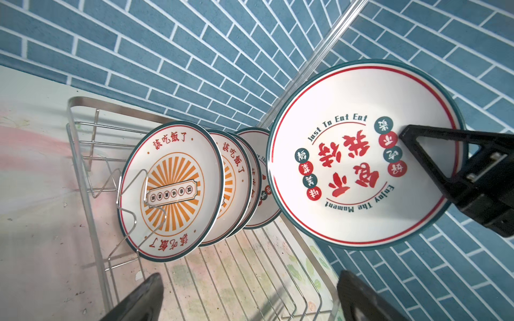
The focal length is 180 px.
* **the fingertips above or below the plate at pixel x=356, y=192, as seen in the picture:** below
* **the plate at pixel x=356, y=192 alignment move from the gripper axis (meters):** 0.136 right; 0.031 down
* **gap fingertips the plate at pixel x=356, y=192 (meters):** 0.190
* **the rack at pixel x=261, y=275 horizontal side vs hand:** right
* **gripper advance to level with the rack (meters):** 0.179
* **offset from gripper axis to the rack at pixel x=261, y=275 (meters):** 0.026 right; 0.245 down
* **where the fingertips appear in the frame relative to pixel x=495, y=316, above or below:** above
